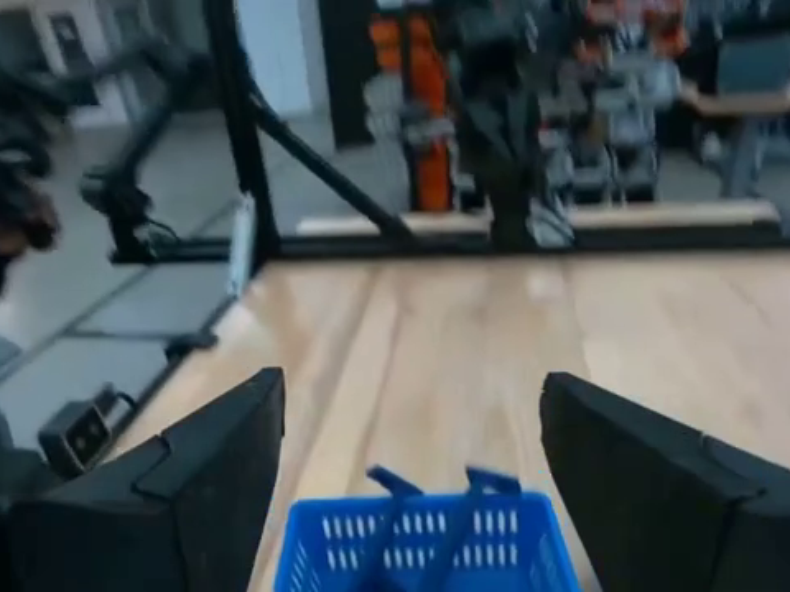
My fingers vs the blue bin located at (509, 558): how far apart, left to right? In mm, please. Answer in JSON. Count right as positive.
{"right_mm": 82}
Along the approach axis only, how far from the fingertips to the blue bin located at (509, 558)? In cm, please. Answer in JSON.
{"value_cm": 15.1}
